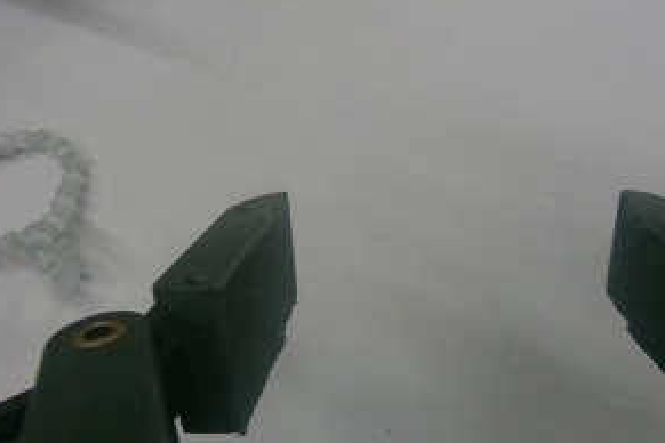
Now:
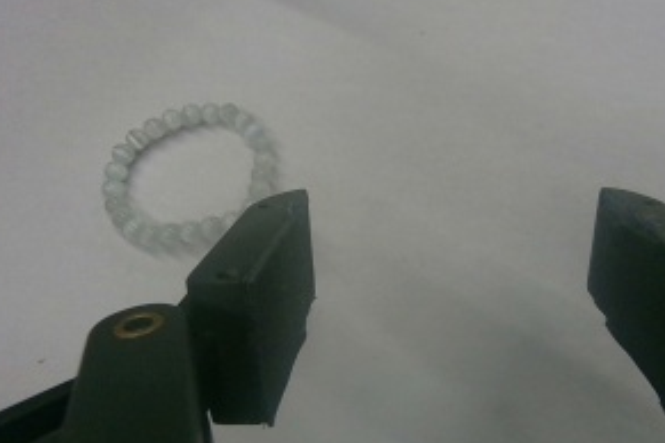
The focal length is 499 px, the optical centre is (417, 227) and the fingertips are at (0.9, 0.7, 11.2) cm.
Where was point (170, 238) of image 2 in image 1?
out of view
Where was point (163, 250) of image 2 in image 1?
out of view
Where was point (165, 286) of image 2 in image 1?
out of view
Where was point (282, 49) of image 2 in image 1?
[101, 77]
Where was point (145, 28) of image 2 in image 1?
out of view
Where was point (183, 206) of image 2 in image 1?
out of view
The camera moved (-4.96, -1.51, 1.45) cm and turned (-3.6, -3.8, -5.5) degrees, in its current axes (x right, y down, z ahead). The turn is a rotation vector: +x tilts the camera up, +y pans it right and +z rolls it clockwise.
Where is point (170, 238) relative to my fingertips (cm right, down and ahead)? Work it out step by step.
Same point in image 1: out of view, so can't triangulate
Depth by eye ≈ 13.1 cm
Right of the camera = (x - centre x) × depth / focal length = (170 - 417) × 13.1 / 499 = -6.5 cm
Down from the camera = (y - centre y) × depth / focal length = (238 - 227) × 13.1 / 499 = 0.3 cm
Offset = (right, down, depth) - fingertips = (-6.5, 0.3, 13.1) - (0.9, 0.7, 11.2) = (-7.4, -0.4, 1.9) cm
Would closing now pinch that exact spot? no
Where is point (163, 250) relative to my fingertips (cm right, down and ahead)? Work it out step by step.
Same point in image 1: out of view, so can't triangulate
Depth by eye ≈ 13.5 cm
Right of the camera = (x - centre x) × depth / focal length = (163 - 417) × 13.5 / 499 = -6.9 cm
Down from the camera = (y - centre y) × depth / focal length = (250 - 227) × 13.5 / 499 = 0.6 cm
Offset = (right, down, depth) - fingertips = (-6.9, 0.6, 13.5) - (0.9, 0.7, 11.2) = (-7.8, -0.1, 2.3) cm
Would closing now pinch that exact spot? no
